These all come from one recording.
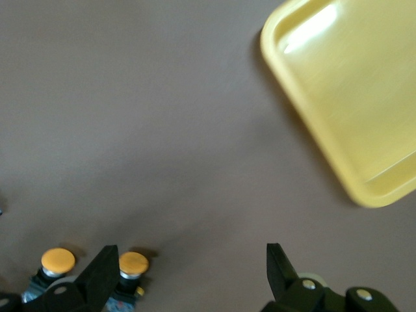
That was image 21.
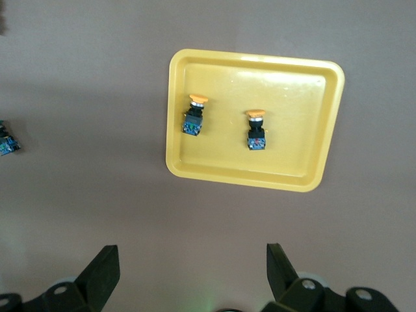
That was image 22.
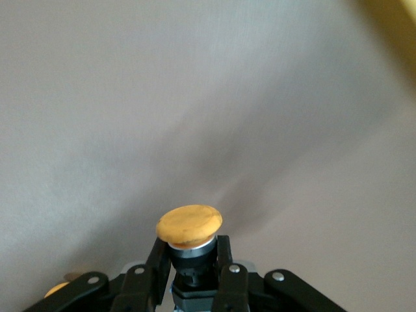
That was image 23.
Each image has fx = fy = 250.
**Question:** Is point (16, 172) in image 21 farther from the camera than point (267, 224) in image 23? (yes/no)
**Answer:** Yes

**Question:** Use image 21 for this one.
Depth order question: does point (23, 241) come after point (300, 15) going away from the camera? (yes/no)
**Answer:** Yes

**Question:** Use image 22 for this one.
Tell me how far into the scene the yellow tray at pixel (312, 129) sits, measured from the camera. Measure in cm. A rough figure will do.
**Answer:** 52 centimeters

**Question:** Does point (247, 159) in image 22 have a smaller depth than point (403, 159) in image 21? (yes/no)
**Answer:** No

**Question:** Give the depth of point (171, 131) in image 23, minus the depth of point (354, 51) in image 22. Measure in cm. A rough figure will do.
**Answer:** -26 centimeters

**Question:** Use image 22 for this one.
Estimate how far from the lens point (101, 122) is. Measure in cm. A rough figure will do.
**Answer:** 57 centimeters

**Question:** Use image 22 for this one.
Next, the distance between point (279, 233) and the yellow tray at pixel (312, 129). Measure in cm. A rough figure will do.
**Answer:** 26 centimeters

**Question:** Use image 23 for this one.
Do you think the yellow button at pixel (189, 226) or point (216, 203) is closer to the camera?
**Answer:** The yellow button at pixel (189, 226)

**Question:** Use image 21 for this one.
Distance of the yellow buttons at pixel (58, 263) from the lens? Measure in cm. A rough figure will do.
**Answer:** 31 centimeters

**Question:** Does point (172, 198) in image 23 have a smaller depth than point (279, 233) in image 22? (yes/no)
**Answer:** Yes

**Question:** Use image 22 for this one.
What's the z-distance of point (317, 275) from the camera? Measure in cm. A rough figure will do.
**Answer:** 62 centimeters

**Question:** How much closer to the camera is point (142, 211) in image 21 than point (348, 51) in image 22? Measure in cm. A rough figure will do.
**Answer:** 14 centimeters

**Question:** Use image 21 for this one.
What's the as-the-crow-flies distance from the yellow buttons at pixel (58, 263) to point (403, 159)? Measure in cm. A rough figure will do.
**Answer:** 46 centimeters

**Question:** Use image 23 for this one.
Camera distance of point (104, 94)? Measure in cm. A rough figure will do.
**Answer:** 20 centimeters

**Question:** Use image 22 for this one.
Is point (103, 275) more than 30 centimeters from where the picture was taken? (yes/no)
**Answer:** No

